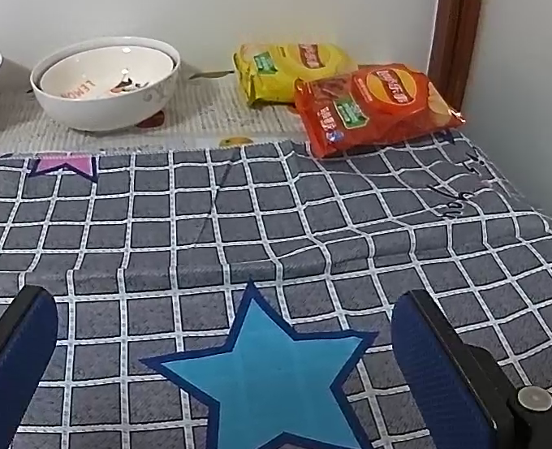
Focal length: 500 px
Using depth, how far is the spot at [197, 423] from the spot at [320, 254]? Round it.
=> About 7 inches
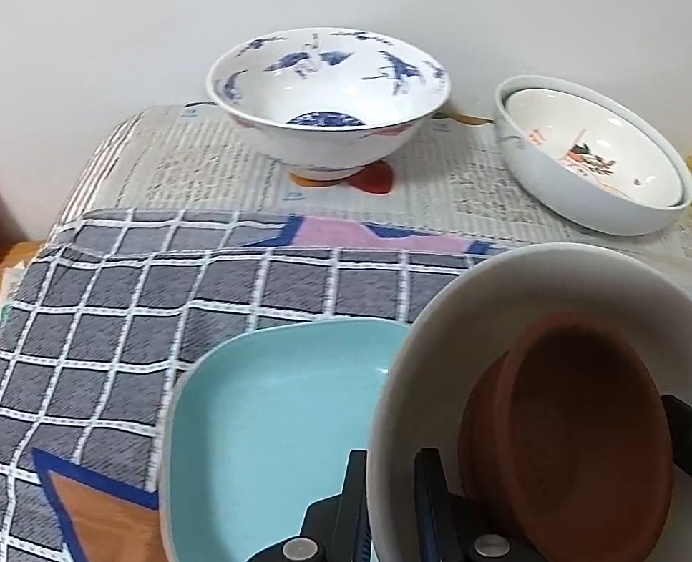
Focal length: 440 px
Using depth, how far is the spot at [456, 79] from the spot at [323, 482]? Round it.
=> About 15 inches
